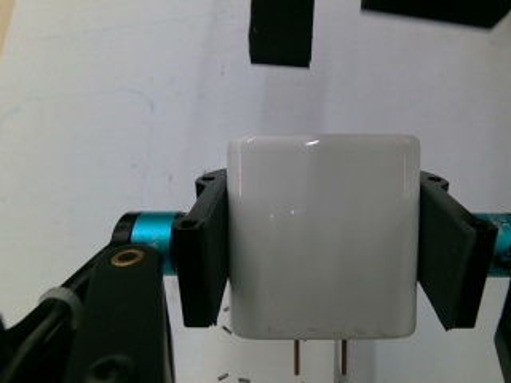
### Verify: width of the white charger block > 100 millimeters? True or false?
false

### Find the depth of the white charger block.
77 millimeters

